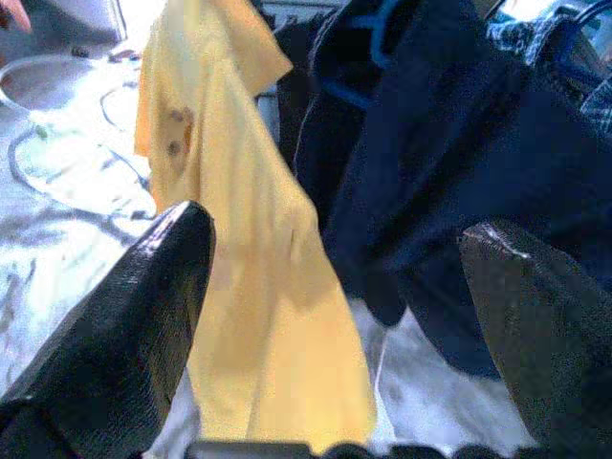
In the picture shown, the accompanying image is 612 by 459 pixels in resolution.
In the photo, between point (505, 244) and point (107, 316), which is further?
point (505, 244)

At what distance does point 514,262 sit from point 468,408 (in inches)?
34.57

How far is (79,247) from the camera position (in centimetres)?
104.7

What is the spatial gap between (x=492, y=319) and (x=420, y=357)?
872mm

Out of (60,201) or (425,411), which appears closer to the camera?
(425,411)

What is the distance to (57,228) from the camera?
3.604 ft

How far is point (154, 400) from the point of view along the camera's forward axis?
0.07m

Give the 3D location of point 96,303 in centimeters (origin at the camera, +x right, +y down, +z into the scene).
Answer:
(-3.5, 1.3, 6.3)

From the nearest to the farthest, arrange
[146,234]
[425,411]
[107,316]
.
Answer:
[107,316]
[146,234]
[425,411]

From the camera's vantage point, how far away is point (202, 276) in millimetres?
88

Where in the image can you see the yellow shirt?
[248,257]

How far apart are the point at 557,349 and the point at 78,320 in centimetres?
8.1

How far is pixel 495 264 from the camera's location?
86mm

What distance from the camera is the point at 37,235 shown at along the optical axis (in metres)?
1.07

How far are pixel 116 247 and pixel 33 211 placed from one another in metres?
0.32

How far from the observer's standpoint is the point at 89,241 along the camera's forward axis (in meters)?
1.07

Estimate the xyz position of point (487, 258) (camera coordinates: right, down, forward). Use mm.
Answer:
(42, 7, 89)

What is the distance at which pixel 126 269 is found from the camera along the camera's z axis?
6.9cm
